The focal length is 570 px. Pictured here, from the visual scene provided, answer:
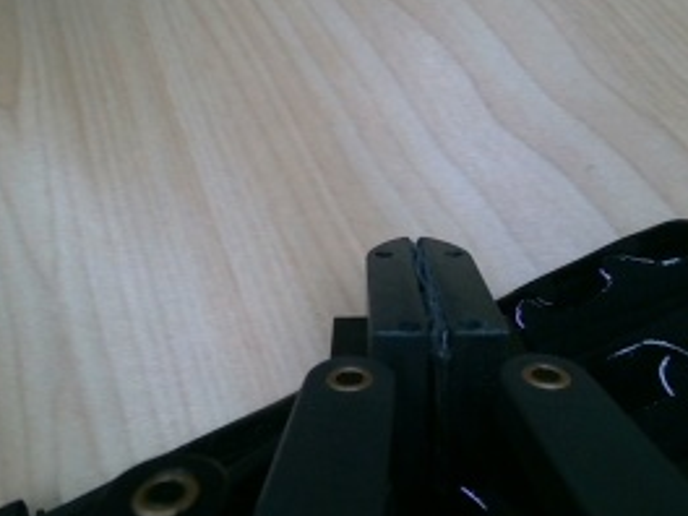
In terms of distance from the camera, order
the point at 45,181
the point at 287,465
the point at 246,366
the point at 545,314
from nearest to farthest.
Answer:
the point at 287,465, the point at 545,314, the point at 246,366, the point at 45,181

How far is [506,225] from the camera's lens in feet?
0.403

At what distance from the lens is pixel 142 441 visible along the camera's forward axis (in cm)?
11.2

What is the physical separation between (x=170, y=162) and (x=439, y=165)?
64 millimetres

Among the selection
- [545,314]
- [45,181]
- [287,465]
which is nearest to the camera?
[287,465]

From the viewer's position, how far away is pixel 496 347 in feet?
0.240

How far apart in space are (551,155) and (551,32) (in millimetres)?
38

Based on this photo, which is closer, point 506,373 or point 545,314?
point 506,373

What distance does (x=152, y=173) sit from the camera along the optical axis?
0.445 feet

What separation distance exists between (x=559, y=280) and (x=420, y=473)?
1.55 inches

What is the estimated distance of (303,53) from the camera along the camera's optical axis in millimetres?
146

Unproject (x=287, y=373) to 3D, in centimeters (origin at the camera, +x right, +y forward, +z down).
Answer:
(-1.1, 11.4, 2.3)

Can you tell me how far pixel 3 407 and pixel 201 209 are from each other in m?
0.056

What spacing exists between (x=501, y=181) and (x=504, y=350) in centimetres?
6.3

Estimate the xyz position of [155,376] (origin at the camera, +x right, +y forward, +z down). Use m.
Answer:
(-0.038, 0.117, 0.024)

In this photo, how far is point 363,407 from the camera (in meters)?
0.064

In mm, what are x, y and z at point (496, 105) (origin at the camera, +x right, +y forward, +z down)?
(37, 135, -37)

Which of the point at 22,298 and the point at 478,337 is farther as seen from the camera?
the point at 22,298

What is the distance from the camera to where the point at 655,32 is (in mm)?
140

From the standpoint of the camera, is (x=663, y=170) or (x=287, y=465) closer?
(x=287, y=465)

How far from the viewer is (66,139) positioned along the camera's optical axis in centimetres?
14.2

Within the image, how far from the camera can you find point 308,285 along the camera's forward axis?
12.1cm
